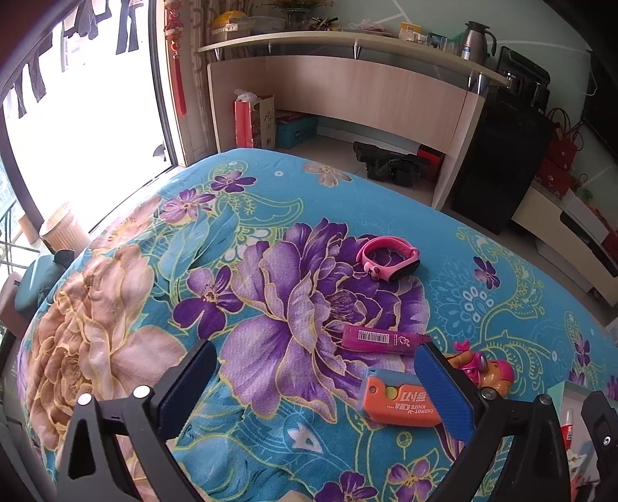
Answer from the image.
Operator: Report the point-to-point distance between the surface at column 202, row 303 and the surface at column 145, row 160. (in centimetres) Return JSON.
Robot: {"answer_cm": 176.0}
Operator: The surface at column 202, row 303 vs the surface at column 145, row 160, which is nearer the lens? Return JSON.
Robot: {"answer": "surface at column 202, row 303"}
Operator: Need the closer of the surface at column 212, row 191 and the surface at column 420, row 101 to the camera. Return JSON.
Robot: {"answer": "surface at column 212, row 191"}
